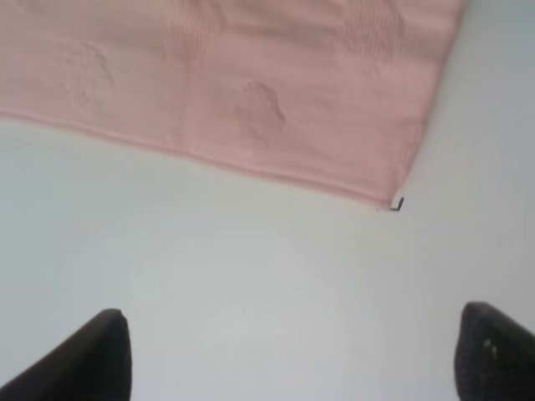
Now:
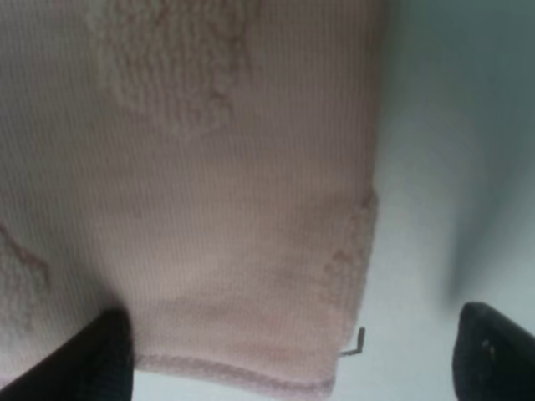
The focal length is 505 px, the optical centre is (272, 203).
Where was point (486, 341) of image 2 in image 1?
on the gripper
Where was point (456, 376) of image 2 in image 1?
on the gripper
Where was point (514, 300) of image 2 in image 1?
[484, 201]
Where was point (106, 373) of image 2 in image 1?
on the gripper
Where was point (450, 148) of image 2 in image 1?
[469, 112]
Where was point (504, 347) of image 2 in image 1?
on the gripper
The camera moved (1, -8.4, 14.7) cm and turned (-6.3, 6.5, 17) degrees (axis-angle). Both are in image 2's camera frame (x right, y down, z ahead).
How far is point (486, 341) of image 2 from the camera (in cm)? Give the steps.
In image 1: it moves with the camera, so can't triangulate
Depth by eye ≈ 10.5 cm
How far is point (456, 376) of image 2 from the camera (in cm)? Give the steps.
In image 1: it moves with the camera, so can't triangulate
Depth by eye ≈ 12.1 cm
